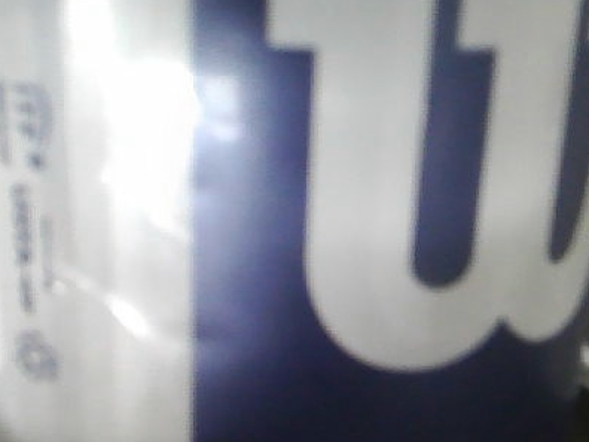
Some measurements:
The point at [347, 173] lies at roughly 5.3 cm from the camera.
The photo places the point at [570, 351] at a depth of 7.1 cm.
The distance between the camera and the point at [537, 90] comes out to 5.7 cm.
The camera is separated from the point at [409, 24] by 5.1 cm.
The point at [72, 276] is at a depth of 5.7 cm.
The Euclidean distance from the point at [375, 191] to the point at [72, 276] measures 2.4 cm.
Measured from the camera, the point at [375, 191] is 5.4 cm away.
